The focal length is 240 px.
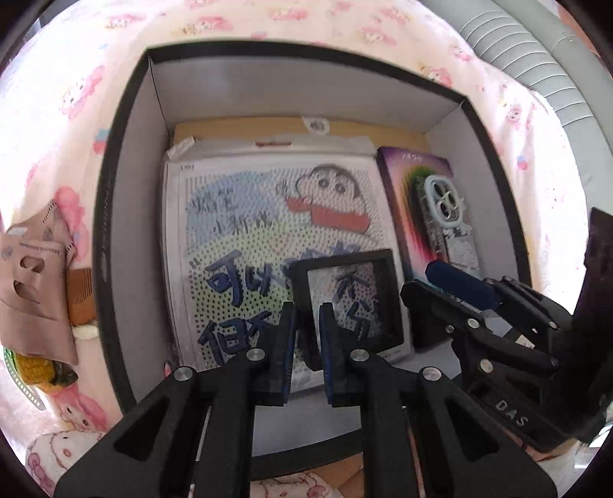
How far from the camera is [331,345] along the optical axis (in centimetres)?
8.4

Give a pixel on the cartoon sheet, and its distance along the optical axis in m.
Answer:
[268,230], 0.150 m

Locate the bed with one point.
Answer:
[77,96]

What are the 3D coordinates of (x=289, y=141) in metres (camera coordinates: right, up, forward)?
(-0.012, 0.089, 0.179)

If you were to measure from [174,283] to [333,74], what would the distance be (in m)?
0.183

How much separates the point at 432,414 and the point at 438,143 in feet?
0.861

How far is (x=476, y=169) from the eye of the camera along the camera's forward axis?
17.4 cm

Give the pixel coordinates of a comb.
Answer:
(81,295)

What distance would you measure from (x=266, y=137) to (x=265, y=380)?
175mm

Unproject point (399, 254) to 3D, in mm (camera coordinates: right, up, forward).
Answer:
(75, -3, 174)

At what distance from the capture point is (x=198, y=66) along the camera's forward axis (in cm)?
10.8

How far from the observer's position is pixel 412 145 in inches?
8.99

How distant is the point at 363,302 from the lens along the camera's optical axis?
15.3 cm

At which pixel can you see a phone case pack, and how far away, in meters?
(433,218), 0.180 meters

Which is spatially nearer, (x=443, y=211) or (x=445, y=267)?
(x=445, y=267)

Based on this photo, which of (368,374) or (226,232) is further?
(226,232)

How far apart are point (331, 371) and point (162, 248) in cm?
12.4

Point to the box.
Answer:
(127, 215)

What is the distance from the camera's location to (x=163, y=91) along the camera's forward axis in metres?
0.118

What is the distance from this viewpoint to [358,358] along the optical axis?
7.4cm

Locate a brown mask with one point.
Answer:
(35, 284)

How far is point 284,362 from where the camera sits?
7.6 centimetres
